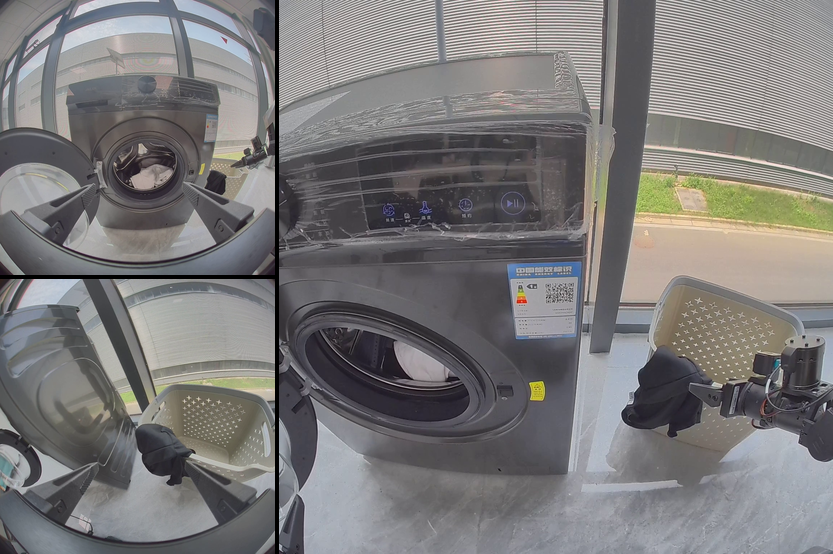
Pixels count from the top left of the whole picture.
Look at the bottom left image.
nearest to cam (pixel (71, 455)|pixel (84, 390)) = pixel (71, 455)
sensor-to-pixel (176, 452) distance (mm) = 185
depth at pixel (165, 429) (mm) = 246
